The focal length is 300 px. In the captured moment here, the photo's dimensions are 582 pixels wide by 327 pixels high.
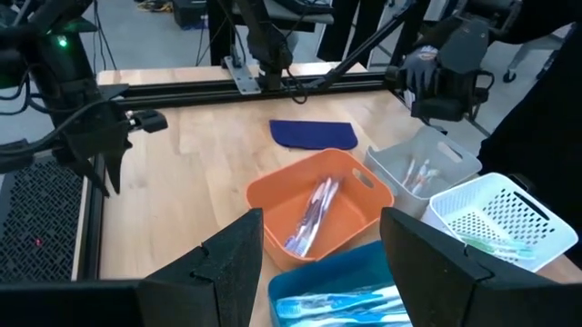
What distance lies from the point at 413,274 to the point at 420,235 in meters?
0.012

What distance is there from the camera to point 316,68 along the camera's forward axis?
0.909 meters

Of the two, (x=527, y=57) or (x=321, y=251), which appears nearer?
(x=321, y=251)

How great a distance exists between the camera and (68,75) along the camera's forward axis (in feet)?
1.019

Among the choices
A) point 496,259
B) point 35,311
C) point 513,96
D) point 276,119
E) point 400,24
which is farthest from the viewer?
point 513,96

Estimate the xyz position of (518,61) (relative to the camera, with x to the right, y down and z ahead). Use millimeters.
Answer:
(2344, -1102, 3030)

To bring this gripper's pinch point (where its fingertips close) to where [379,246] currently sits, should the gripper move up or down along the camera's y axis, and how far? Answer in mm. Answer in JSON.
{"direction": "down", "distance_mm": 90}

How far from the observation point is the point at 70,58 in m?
0.307

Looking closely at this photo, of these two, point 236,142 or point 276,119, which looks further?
point 276,119

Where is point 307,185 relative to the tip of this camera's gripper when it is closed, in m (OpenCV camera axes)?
(0.015, 0.014, 0.406)

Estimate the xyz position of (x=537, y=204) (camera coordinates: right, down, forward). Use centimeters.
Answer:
(38.5, 6.0, 45.9)

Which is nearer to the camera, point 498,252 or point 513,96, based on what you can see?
point 498,252

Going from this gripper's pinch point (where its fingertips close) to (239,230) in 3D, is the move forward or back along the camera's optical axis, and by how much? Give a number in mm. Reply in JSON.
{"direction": "back", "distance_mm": 24}

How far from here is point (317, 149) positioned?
632 millimetres

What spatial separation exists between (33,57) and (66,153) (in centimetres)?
10.4

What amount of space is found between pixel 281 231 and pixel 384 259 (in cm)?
15.8

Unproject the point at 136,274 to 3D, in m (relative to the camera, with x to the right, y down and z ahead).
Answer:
(-0.207, 0.143, 0.387)

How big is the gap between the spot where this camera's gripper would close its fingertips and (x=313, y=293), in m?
0.289

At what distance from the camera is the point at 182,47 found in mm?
2687

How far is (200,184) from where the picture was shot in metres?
0.514

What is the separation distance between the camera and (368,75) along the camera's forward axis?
0.897 meters

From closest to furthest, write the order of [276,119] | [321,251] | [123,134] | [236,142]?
1. [123,134]
2. [321,251]
3. [236,142]
4. [276,119]

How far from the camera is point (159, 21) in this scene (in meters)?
3.036

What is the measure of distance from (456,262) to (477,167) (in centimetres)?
56.9

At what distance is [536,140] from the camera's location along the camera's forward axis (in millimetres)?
561

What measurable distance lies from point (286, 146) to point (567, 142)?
0.506 m

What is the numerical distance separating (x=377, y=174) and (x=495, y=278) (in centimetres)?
45.1
